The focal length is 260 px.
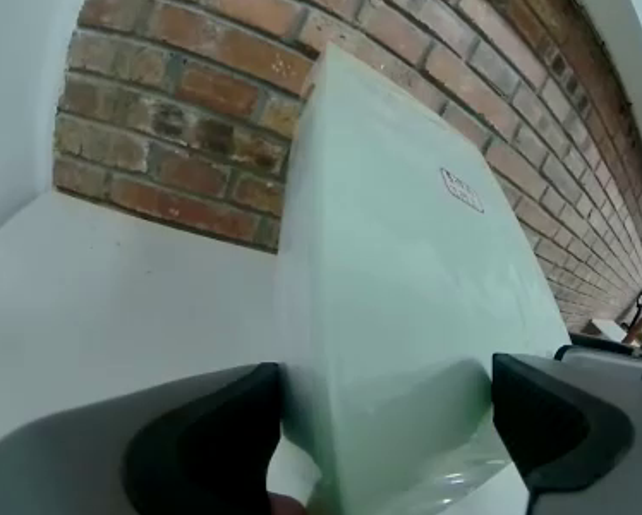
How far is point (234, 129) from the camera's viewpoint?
0.322 metres

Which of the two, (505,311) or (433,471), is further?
(505,311)

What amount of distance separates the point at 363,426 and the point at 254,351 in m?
0.231

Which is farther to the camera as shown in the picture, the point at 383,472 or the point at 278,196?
the point at 278,196

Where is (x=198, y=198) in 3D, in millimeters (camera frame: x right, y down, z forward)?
(-178, -82, 366)

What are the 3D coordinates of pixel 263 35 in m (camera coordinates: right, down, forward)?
(-0.084, -0.265, 0.260)

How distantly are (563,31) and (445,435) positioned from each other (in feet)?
2.110

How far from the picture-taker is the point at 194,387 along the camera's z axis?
7.4cm

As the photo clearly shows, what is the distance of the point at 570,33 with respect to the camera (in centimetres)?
24.1

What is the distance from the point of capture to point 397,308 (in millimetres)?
95

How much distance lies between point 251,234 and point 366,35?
329mm

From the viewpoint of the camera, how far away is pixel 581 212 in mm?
507

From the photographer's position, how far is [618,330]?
109.8 cm

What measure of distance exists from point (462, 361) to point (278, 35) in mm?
374

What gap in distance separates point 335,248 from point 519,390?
8.4 centimetres

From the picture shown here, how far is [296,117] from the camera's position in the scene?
0.322 metres

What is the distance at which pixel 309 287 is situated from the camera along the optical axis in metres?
0.091

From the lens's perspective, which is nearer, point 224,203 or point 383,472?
point 383,472

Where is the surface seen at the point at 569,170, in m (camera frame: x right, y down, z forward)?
(0.583, -0.205, 0.424)

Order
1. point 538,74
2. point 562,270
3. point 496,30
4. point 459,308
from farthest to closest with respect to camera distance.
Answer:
1. point 562,270
2. point 538,74
3. point 496,30
4. point 459,308

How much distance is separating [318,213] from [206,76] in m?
0.308

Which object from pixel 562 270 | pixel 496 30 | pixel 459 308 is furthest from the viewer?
pixel 562 270

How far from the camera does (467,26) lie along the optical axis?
258mm
